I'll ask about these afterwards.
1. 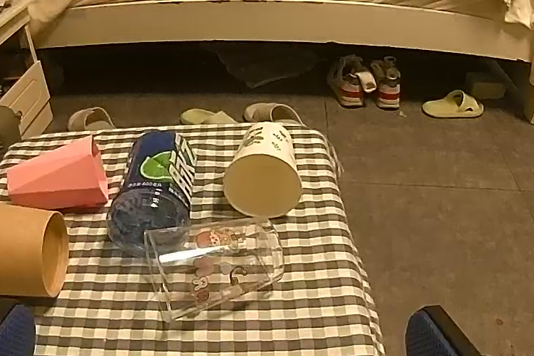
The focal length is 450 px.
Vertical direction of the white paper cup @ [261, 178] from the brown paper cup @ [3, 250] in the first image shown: up
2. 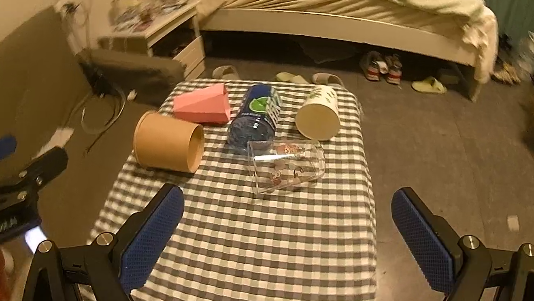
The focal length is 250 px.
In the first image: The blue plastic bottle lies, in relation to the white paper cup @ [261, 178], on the left side of it in the image.
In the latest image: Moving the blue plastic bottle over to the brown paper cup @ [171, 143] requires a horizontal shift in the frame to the left.
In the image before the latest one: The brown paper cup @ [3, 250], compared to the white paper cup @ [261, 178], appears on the left side in the image.
